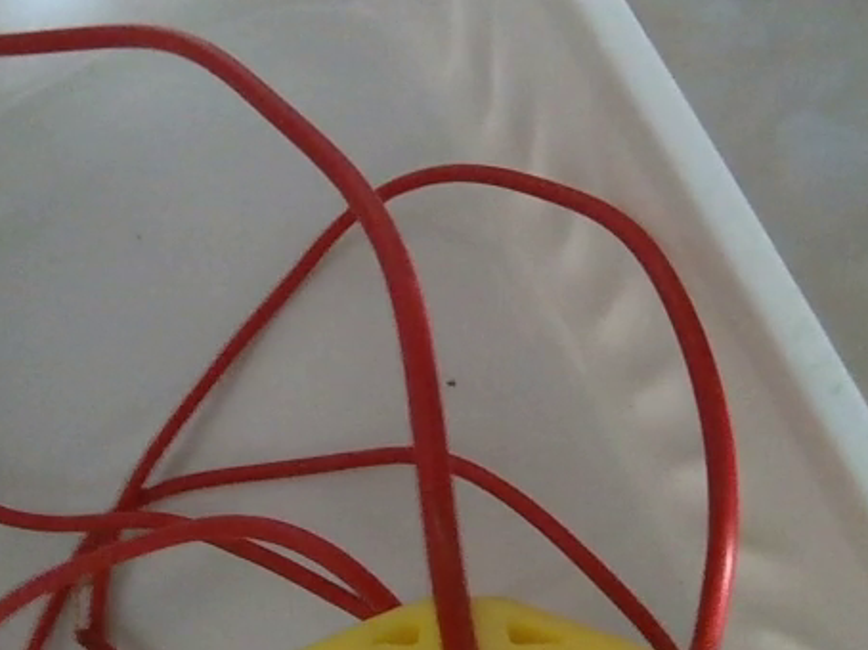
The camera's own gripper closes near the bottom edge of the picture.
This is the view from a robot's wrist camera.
Prompt: How far ahead along the tool axis is the white plastic tray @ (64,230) from the TCP? Answer in millimetres.
Response: 86 mm

Prompt: Looking at the image, how far left or right of the fingertips is the white plastic tray? Answer in millimetres.
Response: Left: 83 mm

Prompt: Which direction, up or down in its own view, must the hand go to point right at the white plastic tray?
Response: Up

